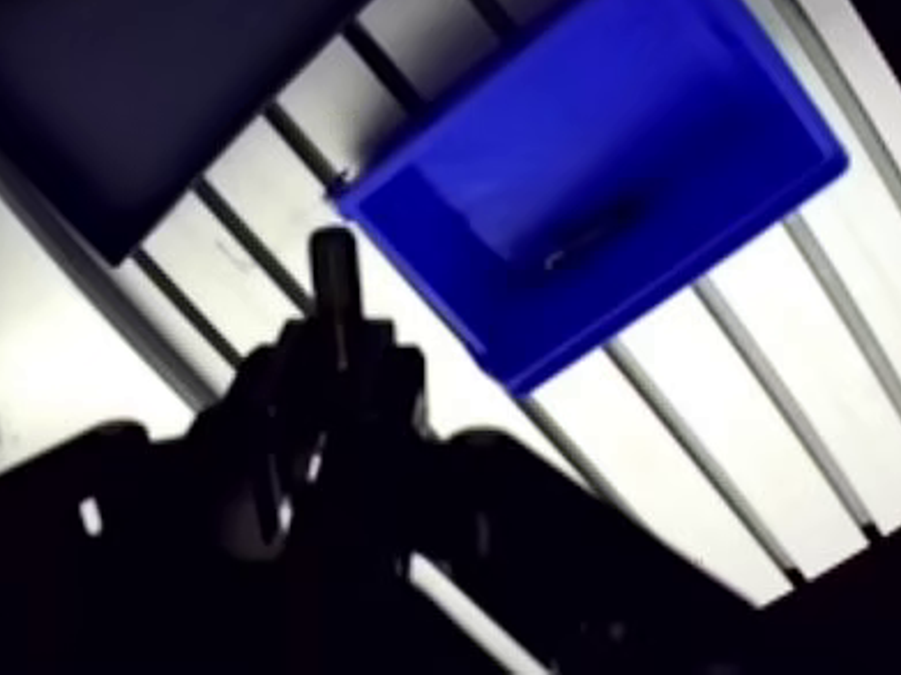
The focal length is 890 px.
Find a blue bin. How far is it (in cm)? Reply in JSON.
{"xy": [632, 143], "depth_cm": 36.6}
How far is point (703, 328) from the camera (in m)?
0.397
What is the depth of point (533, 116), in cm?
36.2
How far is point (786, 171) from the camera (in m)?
0.309
